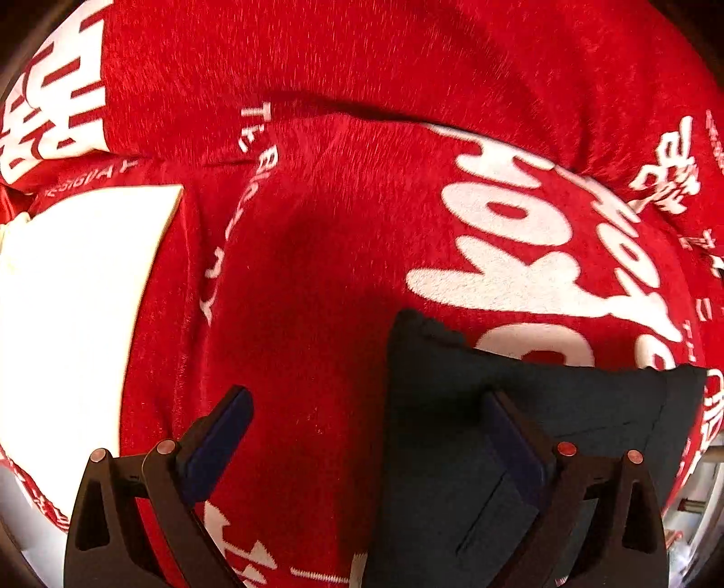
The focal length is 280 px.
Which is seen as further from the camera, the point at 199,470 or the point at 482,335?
the point at 482,335

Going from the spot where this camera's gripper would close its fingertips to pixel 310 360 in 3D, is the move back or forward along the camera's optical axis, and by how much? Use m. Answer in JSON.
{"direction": "forward", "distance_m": 0.033}

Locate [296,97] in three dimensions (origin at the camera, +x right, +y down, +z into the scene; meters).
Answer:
(-0.063, -0.196, 0.202)

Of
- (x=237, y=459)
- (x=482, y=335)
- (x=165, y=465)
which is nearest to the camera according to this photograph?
(x=165, y=465)

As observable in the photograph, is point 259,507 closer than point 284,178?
Yes

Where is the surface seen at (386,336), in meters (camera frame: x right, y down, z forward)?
(0.014, 0.017, 0.169)

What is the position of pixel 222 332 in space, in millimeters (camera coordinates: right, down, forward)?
(-97, 17, 175)

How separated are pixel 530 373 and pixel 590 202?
0.29 m

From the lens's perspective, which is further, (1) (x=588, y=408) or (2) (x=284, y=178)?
(2) (x=284, y=178)

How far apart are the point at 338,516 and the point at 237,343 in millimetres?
127

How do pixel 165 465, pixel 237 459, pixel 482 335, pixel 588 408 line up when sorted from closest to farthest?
1. pixel 165 465
2. pixel 588 408
3. pixel 237 459
4. pixel 482 335

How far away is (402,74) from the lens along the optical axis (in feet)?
0.58

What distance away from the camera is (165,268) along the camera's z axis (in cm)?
18.7

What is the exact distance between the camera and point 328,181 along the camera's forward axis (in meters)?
0.21

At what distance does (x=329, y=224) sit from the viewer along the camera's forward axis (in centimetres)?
19.7

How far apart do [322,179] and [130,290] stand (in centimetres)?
18.5

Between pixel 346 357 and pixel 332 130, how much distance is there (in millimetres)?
201

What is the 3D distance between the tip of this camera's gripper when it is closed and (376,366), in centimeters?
3.4

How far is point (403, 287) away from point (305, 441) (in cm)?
11.4

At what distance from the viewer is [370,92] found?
19.4 cm

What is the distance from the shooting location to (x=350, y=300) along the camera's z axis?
17.7 cm

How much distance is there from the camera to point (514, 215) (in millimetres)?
214

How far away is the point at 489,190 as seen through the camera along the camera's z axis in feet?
0.73

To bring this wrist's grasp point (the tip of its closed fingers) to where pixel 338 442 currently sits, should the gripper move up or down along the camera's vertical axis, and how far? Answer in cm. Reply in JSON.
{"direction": "down", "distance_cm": 4.2}

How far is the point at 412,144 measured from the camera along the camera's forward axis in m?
0.23

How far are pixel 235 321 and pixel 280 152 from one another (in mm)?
174

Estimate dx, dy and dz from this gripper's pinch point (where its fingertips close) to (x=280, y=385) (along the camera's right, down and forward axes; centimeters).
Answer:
(-5.0, 1.2, 2.8)
